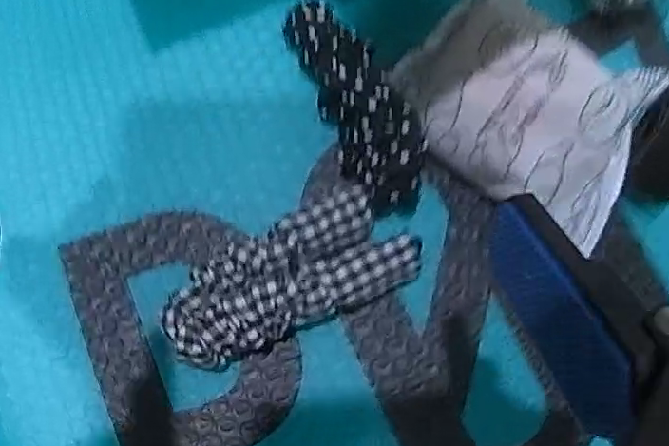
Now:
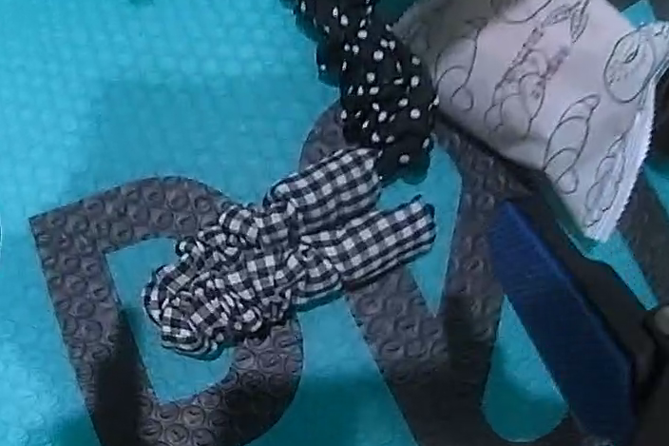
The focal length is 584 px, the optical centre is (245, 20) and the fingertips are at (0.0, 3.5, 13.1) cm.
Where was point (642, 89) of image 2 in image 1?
[617, 133]
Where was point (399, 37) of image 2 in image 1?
[393, 85]
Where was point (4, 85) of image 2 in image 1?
[34, 124]
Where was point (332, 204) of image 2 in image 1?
[328, 237]
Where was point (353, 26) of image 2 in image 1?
[351, 76]
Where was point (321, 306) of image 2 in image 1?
[319, 326]
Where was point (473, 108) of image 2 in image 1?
[458, 151]
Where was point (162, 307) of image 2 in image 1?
[177, 326]
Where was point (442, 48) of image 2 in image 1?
[431, 95]
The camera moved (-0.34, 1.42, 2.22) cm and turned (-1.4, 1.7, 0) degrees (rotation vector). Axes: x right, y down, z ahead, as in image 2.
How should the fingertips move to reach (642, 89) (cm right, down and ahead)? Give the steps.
In image 1: (617, 133)
Lens distortion: too large to triangulate
Depth by eye ≈ 16.5 cm
Right of the camera ≈ 13.6 cm
Down from the camera ≈ 2.4 cm
From the fingertips = (right, down, depth) - fingertips = (13.6, 2.4, 16.5) - (0.0, 3.5, 13.1) = (13.6, -1.1, 3.4) cm
Would closing now pinch that exact spot? no
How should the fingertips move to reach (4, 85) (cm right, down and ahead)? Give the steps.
In image 1: (34, 124)
Lens distortion: too large to triangulate
Depth by eye ≈ 22.6 cm
Right of the camera ≈ -10.0 cm
Down from the camera ≈ 2.7 cm
From the fingertips = (right, down, depth) - fingertips = (-10.0, 2.7, 22.6) - (0.0, 3.5, 13.1) = (-10.0, -0.8, 9.5) cm
Would closing now pinch that exact spot? no
